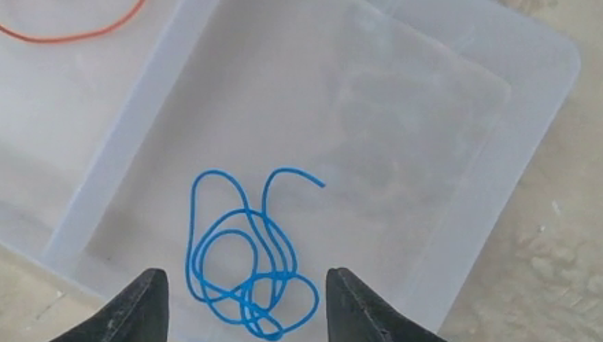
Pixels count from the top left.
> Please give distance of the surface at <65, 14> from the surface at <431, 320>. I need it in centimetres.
About 21.1 cm.
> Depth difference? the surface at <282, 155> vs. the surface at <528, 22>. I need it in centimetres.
About 4.6 cm.
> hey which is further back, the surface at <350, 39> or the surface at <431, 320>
The surface at <350, 39>.
